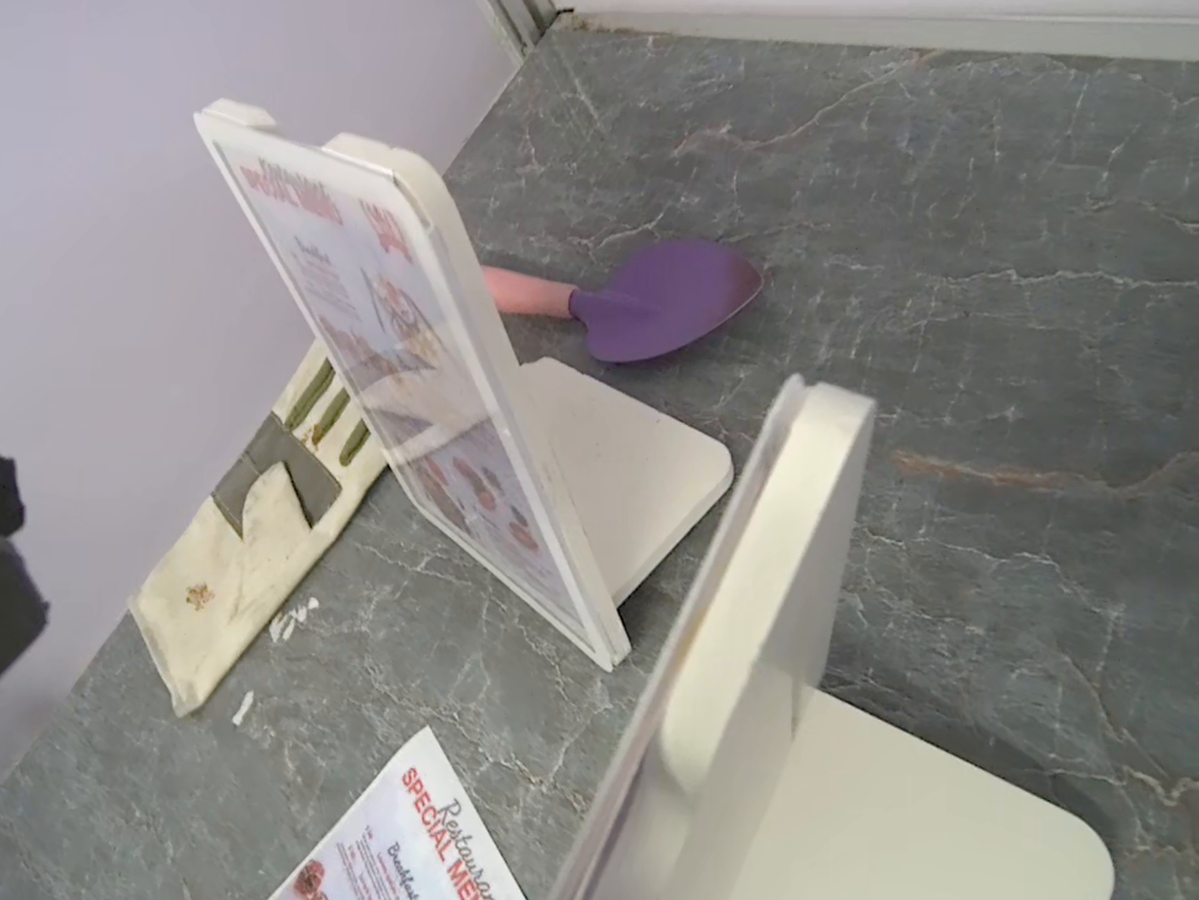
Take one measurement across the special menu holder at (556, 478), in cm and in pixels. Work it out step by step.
True size ≈ 24.6 cm
Opposite edges: (196, 118), (657, 561)
Size in pixels = √((657 - 196)² + (561 - 118)²) = 639 px
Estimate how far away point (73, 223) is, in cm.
52.1
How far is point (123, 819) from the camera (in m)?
0.488
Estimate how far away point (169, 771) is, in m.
0.485
